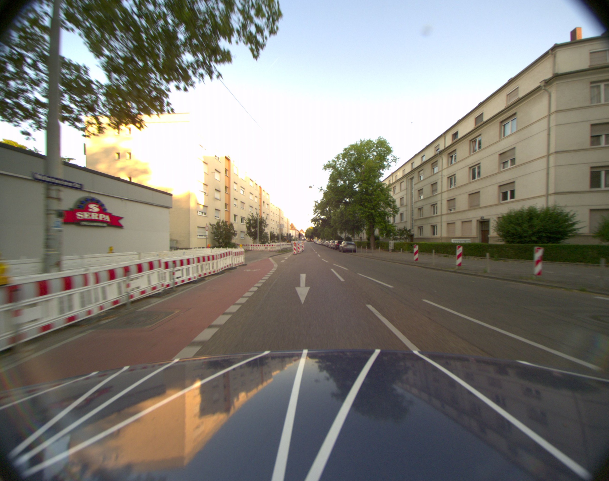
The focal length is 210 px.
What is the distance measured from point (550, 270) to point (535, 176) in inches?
454

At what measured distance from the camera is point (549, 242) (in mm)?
13711

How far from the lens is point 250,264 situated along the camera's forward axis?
16767 millimetres

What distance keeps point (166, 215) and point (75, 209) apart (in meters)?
4.85

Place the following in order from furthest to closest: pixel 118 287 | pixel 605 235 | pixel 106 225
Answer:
pixel 605 235
pixel 106 225
pixel 118 287

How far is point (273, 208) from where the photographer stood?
246 feet

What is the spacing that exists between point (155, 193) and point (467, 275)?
1646 centimetres

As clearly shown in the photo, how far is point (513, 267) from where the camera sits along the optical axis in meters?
11.9

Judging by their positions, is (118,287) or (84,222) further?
(84,222)

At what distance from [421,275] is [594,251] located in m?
9.07

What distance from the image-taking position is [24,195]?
6.92 meters

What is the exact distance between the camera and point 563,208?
15.7 metres

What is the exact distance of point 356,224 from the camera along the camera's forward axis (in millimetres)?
43758

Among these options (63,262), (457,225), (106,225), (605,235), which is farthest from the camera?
(457,225)

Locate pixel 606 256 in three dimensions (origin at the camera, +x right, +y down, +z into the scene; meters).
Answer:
(14.62, 0.64, 10.41)

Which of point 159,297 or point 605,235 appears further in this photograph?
point 605,235

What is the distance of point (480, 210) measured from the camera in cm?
2249

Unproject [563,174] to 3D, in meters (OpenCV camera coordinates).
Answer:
(18.83, -4.97, 15.61)

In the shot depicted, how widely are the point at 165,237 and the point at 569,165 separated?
1113 inches

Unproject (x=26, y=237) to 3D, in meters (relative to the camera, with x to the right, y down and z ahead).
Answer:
(-9.14, -0.17, 7.00)

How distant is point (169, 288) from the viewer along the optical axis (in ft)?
23.0

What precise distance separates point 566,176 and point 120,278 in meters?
26.3
